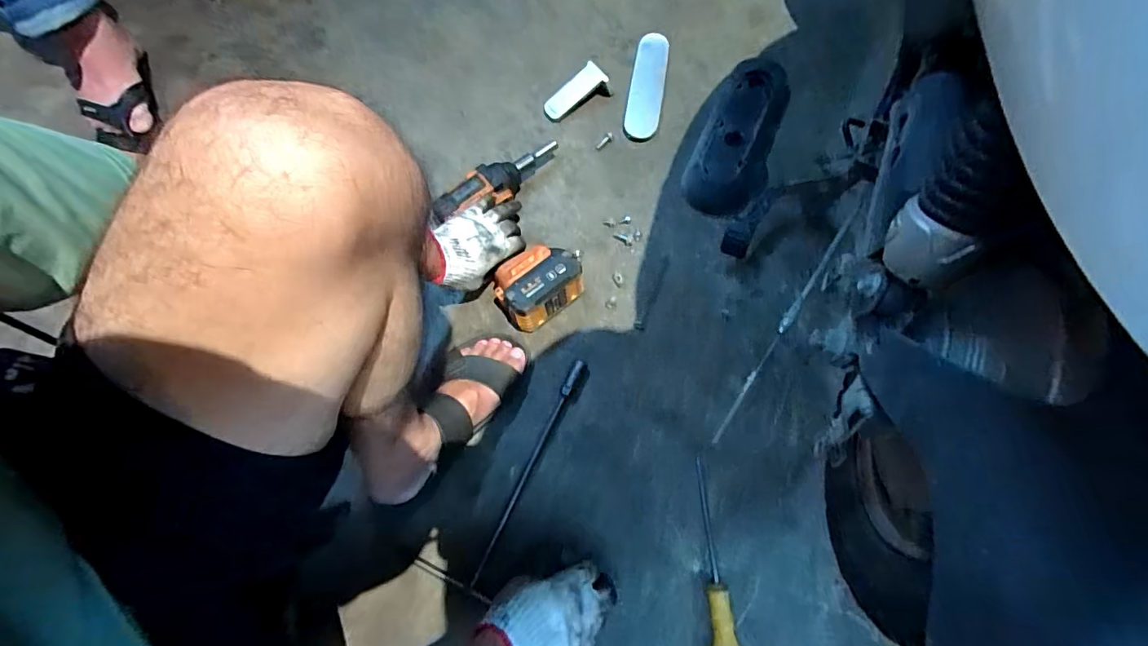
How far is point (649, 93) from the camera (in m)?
0.794
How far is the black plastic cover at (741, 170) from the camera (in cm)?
74.1
